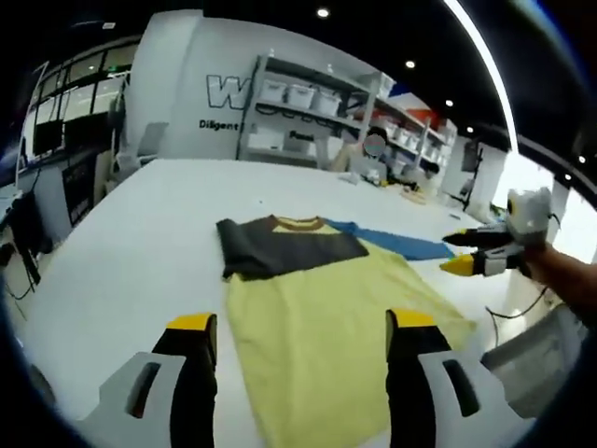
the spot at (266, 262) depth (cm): 28
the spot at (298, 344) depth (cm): 19
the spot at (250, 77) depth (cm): 200
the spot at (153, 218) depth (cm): 33
